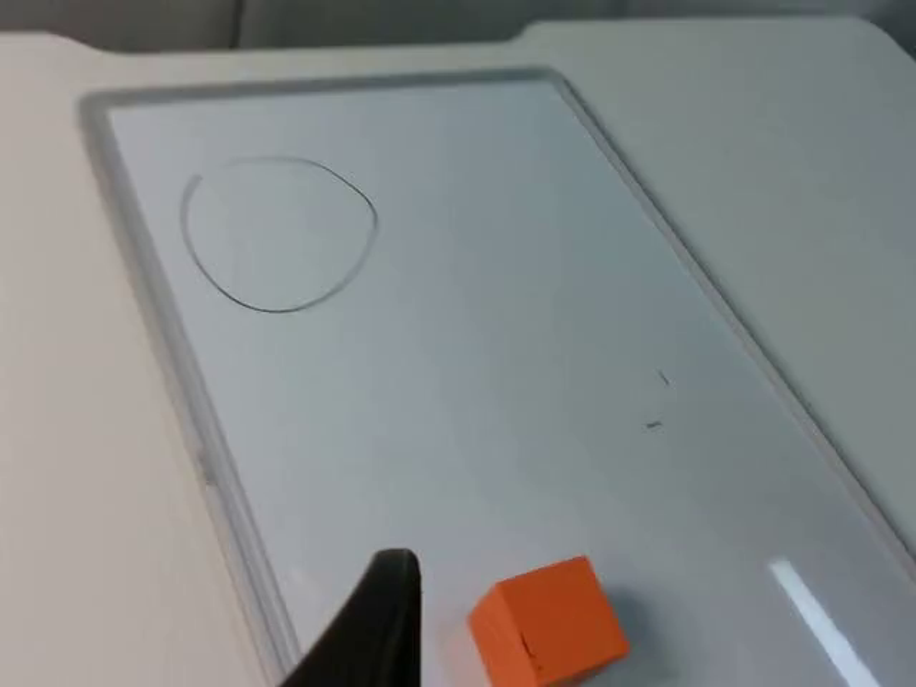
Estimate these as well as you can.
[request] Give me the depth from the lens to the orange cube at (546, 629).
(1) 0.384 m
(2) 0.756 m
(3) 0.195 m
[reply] 1
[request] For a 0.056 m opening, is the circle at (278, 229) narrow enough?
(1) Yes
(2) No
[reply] 2
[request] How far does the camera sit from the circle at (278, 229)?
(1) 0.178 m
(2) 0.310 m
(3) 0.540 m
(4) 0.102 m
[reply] 3
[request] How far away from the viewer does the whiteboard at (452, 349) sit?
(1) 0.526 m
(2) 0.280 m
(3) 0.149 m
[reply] 1
